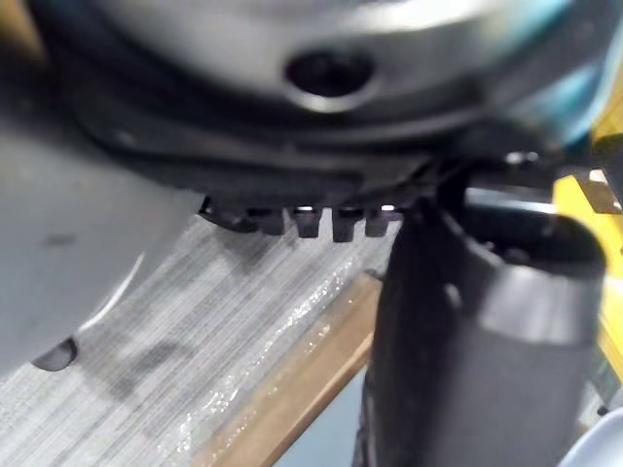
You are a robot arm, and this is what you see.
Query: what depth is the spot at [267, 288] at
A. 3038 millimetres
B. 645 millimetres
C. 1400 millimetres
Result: B. 645 millimetres
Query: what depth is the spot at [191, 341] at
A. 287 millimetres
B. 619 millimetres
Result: B. 619 millimetres
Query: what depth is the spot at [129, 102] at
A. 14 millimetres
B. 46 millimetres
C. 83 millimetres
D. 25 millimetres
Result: B. 46 millimetres
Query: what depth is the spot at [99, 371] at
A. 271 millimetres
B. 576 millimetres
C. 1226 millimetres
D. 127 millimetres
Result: B. 576 millimetres
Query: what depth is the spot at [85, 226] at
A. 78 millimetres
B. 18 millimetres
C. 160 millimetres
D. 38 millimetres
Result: A. 78 millimetres
